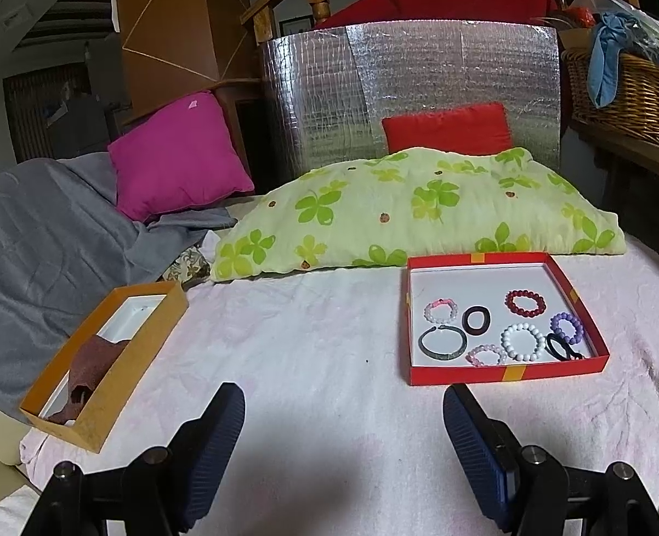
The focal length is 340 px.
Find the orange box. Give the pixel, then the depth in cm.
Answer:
(145, 357), 49.0 cm

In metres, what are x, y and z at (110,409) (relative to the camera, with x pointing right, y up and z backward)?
(-0.328, -0.199, -0.388)

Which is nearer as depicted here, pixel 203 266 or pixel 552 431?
pixel 552 431

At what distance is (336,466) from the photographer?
11.83 inches

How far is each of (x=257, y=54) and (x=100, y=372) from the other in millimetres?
1156

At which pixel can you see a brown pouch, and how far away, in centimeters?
(90,374), 39.9 centimeters

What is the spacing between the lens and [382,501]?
0.846 feet

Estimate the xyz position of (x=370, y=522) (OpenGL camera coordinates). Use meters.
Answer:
(0.036, -0.231, -0.242)

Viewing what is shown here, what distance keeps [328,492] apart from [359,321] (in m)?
0.270

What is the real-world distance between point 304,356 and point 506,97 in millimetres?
1043

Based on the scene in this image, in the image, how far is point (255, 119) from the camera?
109.5cm

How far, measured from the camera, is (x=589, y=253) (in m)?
0.543

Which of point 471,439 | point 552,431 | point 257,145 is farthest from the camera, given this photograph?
point 257,145

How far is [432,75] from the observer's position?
948 millimetres

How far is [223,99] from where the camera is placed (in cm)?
91.7

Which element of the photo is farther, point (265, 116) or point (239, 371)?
point (265, 116)

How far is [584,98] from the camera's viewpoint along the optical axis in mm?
641

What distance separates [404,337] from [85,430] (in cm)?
47.6

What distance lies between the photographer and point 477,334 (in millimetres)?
418
